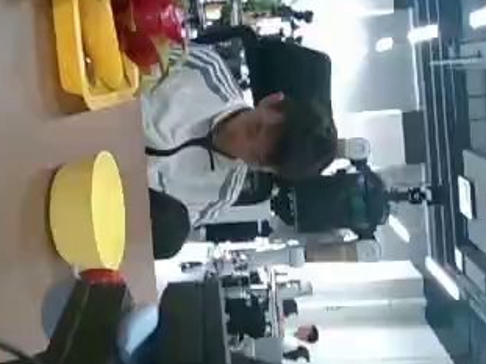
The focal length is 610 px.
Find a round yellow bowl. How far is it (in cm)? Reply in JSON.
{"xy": [85, 191], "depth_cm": 54.8}
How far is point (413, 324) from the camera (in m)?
6.380
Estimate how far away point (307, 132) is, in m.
1.319
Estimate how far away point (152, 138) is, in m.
1.446
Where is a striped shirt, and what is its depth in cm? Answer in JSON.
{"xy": [200, 92], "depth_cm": 145.8}
